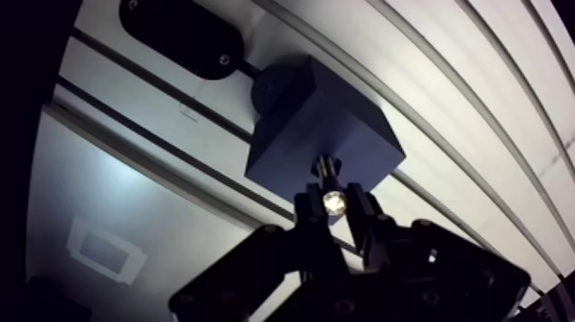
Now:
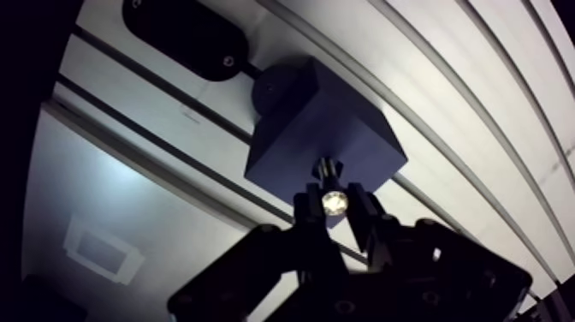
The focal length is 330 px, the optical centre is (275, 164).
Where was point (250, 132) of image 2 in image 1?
[250, 131]
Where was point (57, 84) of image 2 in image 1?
[57, 86]
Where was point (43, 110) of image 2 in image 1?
[44, 112]
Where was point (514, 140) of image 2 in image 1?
[513, 133]
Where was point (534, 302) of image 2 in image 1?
[538, 296]
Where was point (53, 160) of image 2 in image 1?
[54, 162]
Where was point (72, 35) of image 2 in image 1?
[70, 37]
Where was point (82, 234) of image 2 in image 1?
[85, 234]
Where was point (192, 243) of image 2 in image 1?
[194, 241]
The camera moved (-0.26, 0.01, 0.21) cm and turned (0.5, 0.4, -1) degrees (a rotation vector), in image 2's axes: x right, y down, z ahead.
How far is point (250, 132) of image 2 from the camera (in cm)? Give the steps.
Match in image 1: (250, 131)
Lens distortion: small
With the camera's turn undone = (250, 131) rotated by (-0.5, -0.4, 1) degrees = (248, 133)
Shift in x = 248 - 250 = -2 px, too small to triangulate
Depth: about 26.8 cm
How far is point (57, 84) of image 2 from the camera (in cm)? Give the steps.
Match in image 1: (57, 86)
Lens distortion: too large to triangulate
Depth: about 24.5 cm
